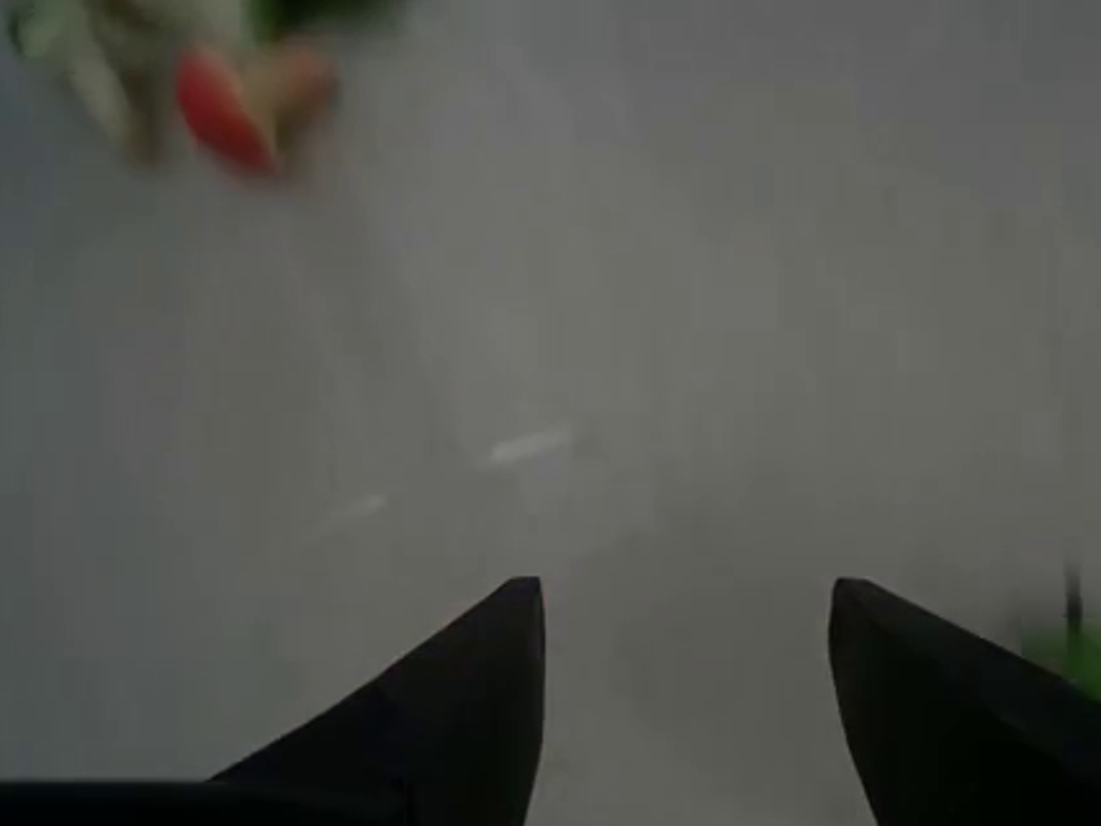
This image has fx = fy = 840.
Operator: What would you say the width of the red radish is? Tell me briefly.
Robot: 2.9 cm or so.
